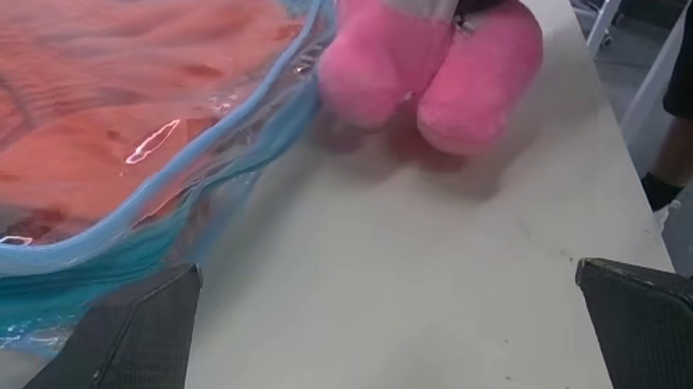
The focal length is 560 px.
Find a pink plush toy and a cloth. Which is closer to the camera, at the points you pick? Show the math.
Pink plush toy: at (402, 46), depth ~ 19.9 cm
Cloth: at (46, 81), depth ~ 17.3 cm
Comparison: 17.3 < 19.9
Closer: cloth
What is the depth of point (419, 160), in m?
0.217
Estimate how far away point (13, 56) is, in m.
0.180
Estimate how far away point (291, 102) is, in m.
0.195
